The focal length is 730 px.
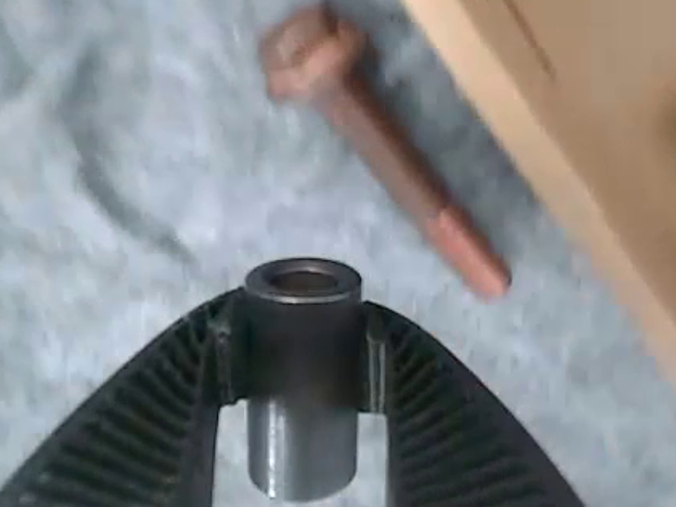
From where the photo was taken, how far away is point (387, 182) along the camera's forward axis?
146mm

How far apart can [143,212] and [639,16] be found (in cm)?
10.9

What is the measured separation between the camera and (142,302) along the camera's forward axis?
0.590 feet

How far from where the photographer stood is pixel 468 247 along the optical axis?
0.15 meters

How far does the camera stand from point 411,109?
14.6 cm

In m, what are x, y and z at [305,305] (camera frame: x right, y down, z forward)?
(-0.005, 0.008, 0.115)

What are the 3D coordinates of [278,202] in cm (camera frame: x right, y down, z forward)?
(-1.3, -1.1, 16.1)

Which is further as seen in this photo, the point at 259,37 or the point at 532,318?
the point at 532,318

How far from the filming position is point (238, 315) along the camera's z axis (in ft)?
0.40

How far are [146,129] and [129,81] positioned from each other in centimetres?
1.1

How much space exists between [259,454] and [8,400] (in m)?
0.11

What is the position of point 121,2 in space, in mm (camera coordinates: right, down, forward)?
(-40, -46, 131)

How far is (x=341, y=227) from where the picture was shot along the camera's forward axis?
16.5cm

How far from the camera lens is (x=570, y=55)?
0.13 m

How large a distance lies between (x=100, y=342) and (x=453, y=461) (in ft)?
0.40

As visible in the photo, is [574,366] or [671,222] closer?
[671,222]

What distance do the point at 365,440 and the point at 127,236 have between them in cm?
8.9

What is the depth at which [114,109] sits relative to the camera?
0.14m

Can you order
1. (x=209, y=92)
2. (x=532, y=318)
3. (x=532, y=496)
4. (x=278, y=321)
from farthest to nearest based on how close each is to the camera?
(x=532, y=318) > (x=209, y=92) > (x=278, y=321) > (x=532, y=496)

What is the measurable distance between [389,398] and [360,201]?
0.199ft

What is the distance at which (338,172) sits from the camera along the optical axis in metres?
0.15

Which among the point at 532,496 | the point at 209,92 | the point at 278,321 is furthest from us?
the point at 209,92

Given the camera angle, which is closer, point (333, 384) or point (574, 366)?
point (333, 384)
